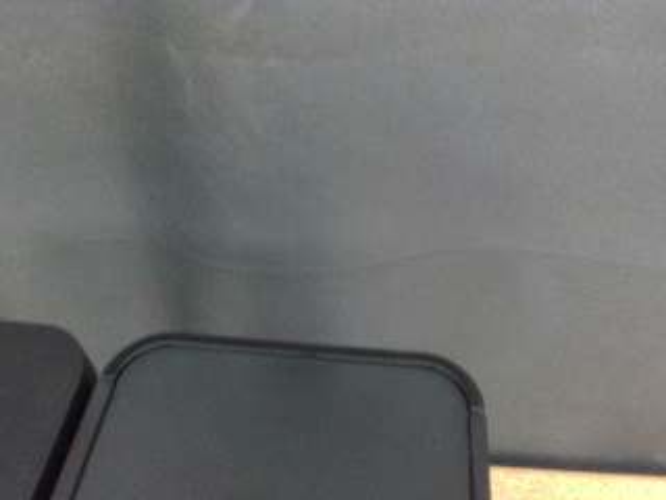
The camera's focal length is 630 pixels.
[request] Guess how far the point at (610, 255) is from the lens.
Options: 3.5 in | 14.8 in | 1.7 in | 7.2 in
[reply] 14.8 in
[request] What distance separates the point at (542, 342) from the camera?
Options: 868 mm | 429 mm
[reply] 429 mm
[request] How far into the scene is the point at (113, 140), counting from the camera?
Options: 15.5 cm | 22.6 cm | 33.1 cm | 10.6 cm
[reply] 33.1 cm
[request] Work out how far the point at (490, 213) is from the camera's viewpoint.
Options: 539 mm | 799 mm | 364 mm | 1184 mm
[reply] 364 mm
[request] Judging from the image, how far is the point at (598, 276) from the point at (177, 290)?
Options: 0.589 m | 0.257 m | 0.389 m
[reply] 0.257 m
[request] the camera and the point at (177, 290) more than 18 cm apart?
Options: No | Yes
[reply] Yes
